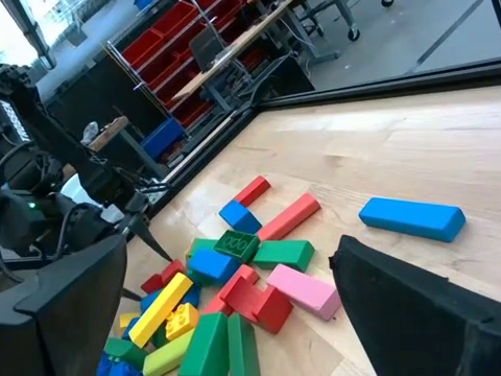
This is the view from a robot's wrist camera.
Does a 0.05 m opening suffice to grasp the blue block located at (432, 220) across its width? Yes.
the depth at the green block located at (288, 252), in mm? 332 mm.
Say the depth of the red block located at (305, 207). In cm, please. 37.4 cm.
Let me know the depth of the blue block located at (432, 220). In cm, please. 24.9 cm.
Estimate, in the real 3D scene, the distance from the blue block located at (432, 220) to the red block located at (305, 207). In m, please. 0.138 m.
